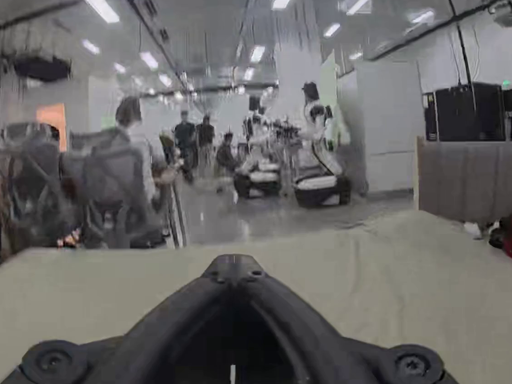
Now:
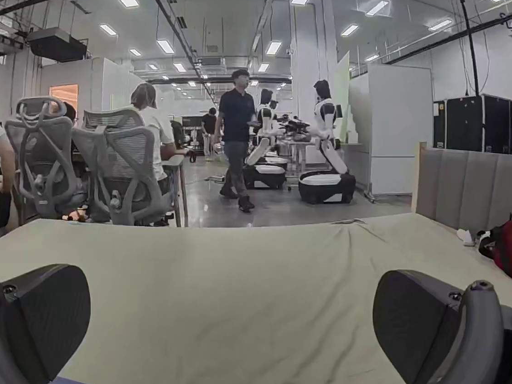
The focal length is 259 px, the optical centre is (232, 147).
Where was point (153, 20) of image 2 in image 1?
[135, 34]
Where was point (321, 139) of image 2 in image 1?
[313, 142]
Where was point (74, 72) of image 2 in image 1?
[60, 91]
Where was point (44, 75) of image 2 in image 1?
[30, 97]
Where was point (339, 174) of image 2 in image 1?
[334, 175]
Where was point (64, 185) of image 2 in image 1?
[55, 210]
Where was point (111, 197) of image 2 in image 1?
[103, 220]
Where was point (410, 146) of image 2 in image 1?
[403, 141]
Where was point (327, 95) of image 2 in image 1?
[315, 96]
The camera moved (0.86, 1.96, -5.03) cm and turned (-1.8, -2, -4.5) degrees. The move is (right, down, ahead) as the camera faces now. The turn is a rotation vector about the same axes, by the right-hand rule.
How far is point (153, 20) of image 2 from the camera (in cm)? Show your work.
Match in image 1: (135, 34)
Lens distortion: too large to triangulate
Depth by eye: about 676.6 cm
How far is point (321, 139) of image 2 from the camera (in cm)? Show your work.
Match in image 1: (313, 142)
Lens distortion: small
Corrected for the turn = (313, 142) rotated by (1.8, 2, 4.5) degrees = (324, 141)
Parallax in x = 324 - 321 = 3 px, too small to triangulate
Depth by eye: about 309.0 cm
